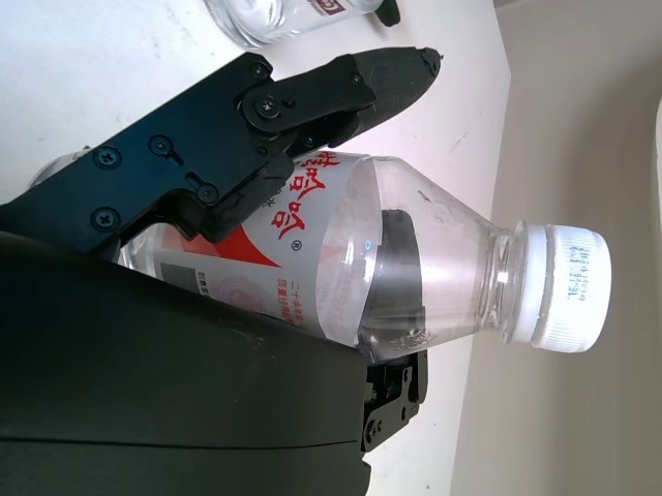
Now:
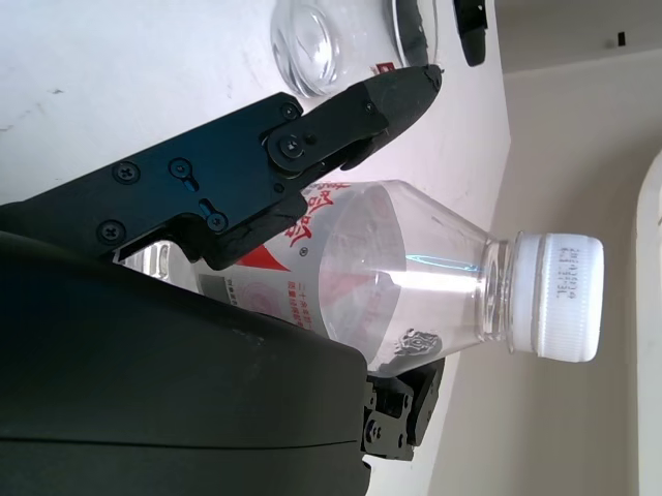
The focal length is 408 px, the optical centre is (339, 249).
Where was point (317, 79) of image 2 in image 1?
[262, 26]
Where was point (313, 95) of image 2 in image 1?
[264, 44]
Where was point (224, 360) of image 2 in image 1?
on the gripper
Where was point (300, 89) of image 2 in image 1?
[249, 41]
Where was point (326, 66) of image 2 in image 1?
[271, 10]
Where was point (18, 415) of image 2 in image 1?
on the gripper
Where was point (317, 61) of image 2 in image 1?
[259, 6]
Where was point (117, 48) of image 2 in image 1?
out of view
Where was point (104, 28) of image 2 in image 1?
out of view
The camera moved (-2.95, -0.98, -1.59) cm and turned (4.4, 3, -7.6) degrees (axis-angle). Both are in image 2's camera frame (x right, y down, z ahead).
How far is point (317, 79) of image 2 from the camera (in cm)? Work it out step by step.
Same point in image 1: (262, 26)
Lens distortion: small
With the camera's turn undone = (262, 26) rotated by (-4.4, -3, 7.6) degrees = (271, 54)
Shift in x = 271 - 317 = -46 px
Pixels from centre = 271 - 339 = -68 px
Depth = (focal length * move right - pixels from centre * move ahead) / shift = (408 * (-2.95) - (-68) * (-1.59)) / (-46) = (-1203.6 - 108.12) / (-46) = -1311.72 / (-46) = 28.5 cm
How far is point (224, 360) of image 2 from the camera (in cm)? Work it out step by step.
Same point in image 1: it moves with the camera, so can't triangulate
Depth: about 6.4 cm
